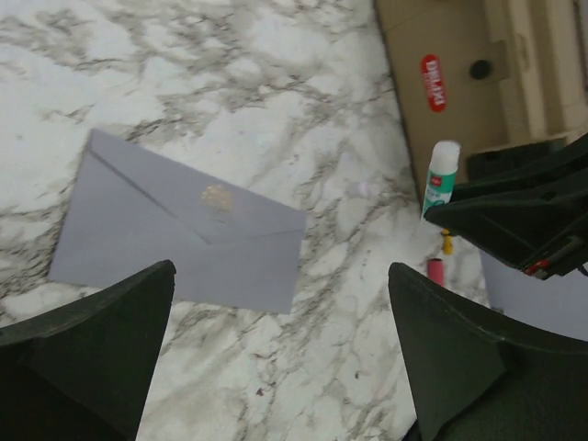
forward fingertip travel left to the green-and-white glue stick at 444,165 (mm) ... 111
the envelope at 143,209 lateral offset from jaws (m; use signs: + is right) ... -0.11
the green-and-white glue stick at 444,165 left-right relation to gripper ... right
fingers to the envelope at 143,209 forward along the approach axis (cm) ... 11
